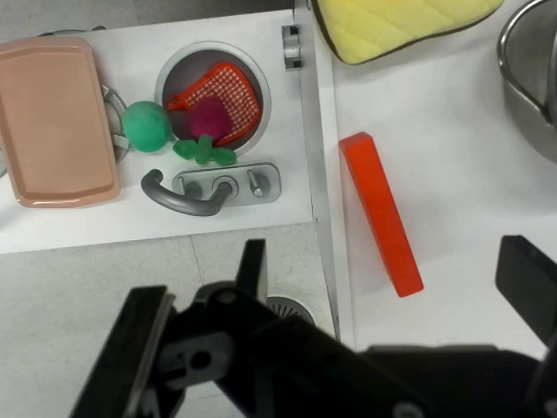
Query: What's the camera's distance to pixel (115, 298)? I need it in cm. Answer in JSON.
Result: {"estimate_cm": 118.9}
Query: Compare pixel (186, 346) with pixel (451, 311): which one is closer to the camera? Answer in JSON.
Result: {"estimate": "pixel (186, 346)"}
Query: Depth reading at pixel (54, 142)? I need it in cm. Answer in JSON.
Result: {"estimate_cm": 60.2}
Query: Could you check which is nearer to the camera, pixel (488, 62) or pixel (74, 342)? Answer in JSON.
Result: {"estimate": "pixel (488, 62)"}
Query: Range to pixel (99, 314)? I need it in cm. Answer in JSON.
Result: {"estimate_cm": 120.6}
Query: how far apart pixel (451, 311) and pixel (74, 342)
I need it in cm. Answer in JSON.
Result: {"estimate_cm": 122.1}
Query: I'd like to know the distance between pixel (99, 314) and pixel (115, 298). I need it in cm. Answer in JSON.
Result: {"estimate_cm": 6.9}
